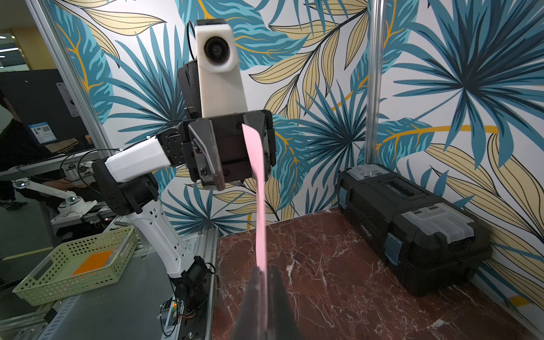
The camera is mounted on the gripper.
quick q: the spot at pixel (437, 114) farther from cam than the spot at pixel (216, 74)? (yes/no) yes
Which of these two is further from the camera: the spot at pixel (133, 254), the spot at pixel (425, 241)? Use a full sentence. Between the spot at pixel (133, 254) and the spot at pixel (425, 241), the more distant from the lens is the spot at pixel (133, 254).
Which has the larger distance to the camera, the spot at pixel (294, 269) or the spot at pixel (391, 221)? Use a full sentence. Comparing the spot at pixel (294, 269) with the spot at pixel (391, 221), the object at greater depth is the spot at pixel (294, 269).
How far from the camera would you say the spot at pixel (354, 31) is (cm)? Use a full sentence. The camera's distance to the spot at pixel (354, 31) comes out to 67.2 cm.
